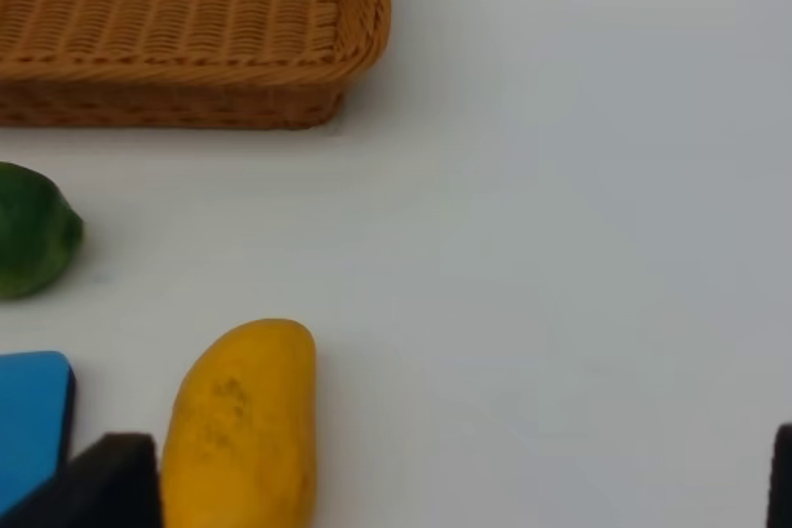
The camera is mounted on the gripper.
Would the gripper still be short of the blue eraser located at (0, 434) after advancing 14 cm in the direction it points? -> yep
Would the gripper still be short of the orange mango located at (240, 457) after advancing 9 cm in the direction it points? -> yep
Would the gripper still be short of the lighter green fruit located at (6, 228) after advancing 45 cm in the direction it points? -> nope
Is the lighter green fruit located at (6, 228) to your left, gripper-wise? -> yep
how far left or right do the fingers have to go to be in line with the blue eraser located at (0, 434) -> 0.187 m left
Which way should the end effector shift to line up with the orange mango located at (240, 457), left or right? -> left
